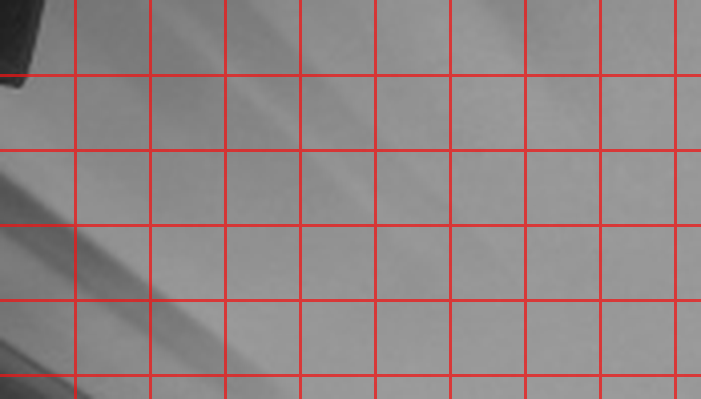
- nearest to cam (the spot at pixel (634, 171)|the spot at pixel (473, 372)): the spot at pixel (634, 171)
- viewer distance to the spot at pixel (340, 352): 10 in
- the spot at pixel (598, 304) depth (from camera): 9 in
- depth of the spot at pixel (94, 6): 7 in
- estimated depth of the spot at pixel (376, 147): 8 in
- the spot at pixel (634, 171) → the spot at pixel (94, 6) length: 5 in
